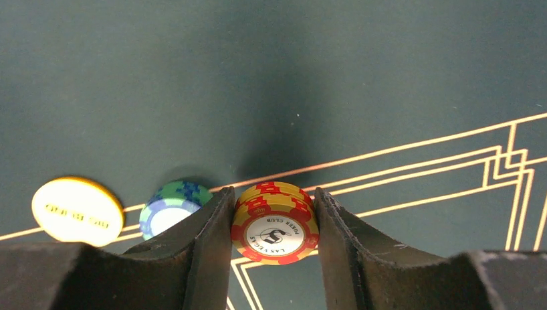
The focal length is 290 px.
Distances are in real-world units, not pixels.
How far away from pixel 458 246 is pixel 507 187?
49 mm

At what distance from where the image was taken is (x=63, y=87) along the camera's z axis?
134 millimetres

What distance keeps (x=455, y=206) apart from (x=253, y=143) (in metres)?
0.127

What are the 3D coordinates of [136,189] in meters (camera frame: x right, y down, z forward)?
(-0.076, 0.019, 0.161)

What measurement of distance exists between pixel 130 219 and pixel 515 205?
23.1 centimetres

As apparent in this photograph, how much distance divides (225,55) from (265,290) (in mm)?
158

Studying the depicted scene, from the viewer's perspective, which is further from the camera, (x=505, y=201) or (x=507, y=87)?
(x=505, y=201)

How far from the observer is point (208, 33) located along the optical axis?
125 mm

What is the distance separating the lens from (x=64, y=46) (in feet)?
0.414

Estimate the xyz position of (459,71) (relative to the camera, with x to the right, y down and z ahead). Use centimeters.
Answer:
(8.7, -3.9, 13.4)

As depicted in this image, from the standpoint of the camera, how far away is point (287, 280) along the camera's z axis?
0.199 metres

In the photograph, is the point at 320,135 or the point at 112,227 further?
the point at 112,227

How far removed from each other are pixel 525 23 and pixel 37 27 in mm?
209

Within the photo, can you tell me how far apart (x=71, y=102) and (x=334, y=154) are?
0.428 ft

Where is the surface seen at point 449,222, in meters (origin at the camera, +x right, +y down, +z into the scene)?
(0.110, 0.042, 0.177)

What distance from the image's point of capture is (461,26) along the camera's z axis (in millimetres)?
125

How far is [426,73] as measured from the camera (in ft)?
0.441

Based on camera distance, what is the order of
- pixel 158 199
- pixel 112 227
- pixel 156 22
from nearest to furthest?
pixel 156 22
pixel 158 199
pixel 112 227

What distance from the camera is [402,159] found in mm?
155

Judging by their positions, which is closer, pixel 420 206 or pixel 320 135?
pixel 320 135

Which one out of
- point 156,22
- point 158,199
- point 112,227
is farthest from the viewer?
point 112,227

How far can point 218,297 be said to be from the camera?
0.104m

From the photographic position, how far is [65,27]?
12.3cm
